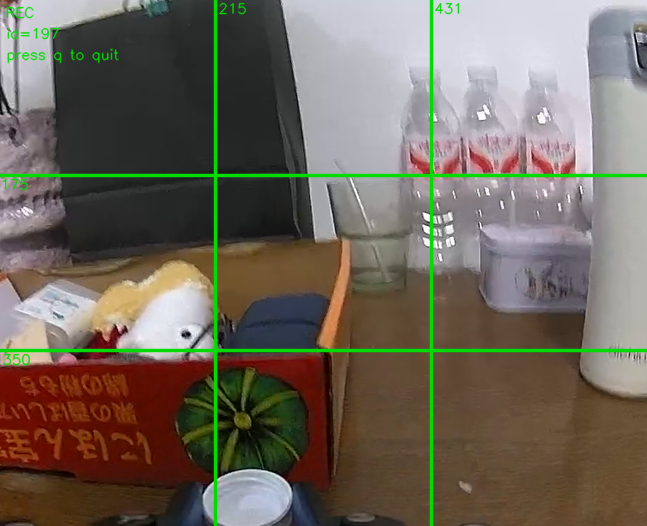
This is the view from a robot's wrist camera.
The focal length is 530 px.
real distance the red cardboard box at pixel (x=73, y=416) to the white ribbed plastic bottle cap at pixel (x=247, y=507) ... 14.5 cm
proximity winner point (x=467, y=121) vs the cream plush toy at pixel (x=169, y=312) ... The cream plush toy at pixel (x=169, y=312)
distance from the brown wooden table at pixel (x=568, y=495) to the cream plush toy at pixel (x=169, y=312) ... 26.7 cm
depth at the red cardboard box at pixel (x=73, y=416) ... 22.2 cm
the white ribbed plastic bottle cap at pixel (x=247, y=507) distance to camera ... 11.7 cm
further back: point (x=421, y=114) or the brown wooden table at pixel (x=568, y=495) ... Point (x=421, y=114)
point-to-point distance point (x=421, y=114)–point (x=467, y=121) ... 5.1 cm
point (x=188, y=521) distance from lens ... 9.4 cm
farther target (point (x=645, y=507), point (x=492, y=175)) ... Point (x=492, y=175)
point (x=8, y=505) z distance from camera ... 21.5 cm
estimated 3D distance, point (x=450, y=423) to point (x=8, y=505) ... 24.2 cm
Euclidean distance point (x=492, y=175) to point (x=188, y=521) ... 51.2 cm
